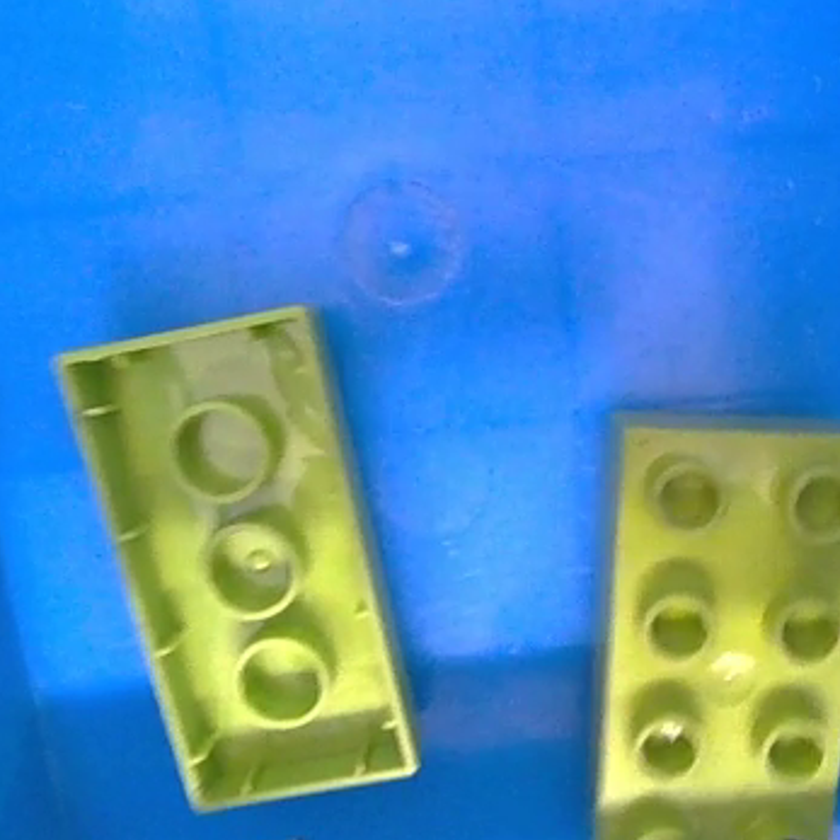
<question>Drag the lime green brick at (211, 436) horizontally toward the nearest side edge of the frame. Which of its sides is at the front, right or left?</question>
<answer>Left.</answer>
<question>Moving sideways, through which edge could the lime green brick at (211, 436) leave the frame only after the longer trip: right or left?</question>
<answer>Right.</answer>
